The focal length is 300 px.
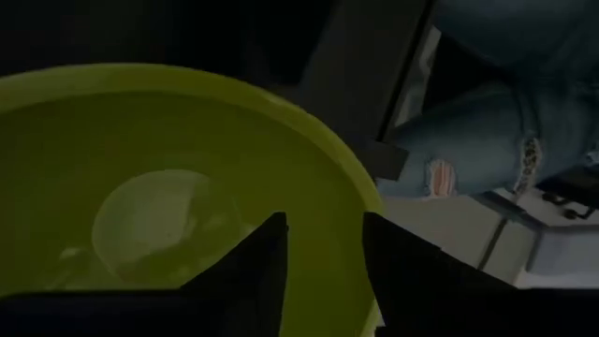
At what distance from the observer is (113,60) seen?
155 mm

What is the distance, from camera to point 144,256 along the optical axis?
172 millimetres

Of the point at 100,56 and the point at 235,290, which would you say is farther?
the point at 100,56

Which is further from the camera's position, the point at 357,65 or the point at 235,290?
the point at 357,65

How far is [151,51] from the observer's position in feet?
0.527

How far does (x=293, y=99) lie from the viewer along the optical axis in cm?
20.2

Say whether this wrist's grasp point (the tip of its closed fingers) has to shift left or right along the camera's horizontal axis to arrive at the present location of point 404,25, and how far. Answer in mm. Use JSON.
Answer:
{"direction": "right", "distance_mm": 63}

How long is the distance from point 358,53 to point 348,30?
0.017 meters

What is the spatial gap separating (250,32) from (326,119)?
7.7 cm

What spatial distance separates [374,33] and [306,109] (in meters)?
0.070

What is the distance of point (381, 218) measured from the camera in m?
0.094

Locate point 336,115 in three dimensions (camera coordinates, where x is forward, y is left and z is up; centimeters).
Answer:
(22.0, -2.5, 4.0)

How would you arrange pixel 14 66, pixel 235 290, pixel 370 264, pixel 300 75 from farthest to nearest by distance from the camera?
1. pixel 300 75
2. pixel 14 66
3. pixel 370 264
4. pixel 235 290

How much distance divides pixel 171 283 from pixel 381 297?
138 millimetres

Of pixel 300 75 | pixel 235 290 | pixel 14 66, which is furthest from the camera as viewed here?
pixel 300 75

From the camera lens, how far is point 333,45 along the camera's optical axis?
0.200 meters

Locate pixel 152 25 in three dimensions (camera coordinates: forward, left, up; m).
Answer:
(0.158, 0.079, 0.077)

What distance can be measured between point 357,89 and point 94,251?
0.193 metres

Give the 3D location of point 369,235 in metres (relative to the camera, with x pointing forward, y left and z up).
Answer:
(0.093, -0.021, -0.020)

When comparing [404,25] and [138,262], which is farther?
[404,25]

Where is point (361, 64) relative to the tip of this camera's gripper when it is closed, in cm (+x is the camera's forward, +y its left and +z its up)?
(10.3, -3.2, 9.4)

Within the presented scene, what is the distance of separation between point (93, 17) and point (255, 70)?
0.085 m

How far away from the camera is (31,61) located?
14.3 centimetres

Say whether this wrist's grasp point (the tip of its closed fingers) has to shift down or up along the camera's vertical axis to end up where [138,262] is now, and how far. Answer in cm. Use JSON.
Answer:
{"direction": "down", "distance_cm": 3.3}

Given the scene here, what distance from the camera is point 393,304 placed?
0.078 metres

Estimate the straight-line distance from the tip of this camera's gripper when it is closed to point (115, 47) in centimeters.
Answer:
14.2

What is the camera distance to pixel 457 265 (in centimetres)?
6.6
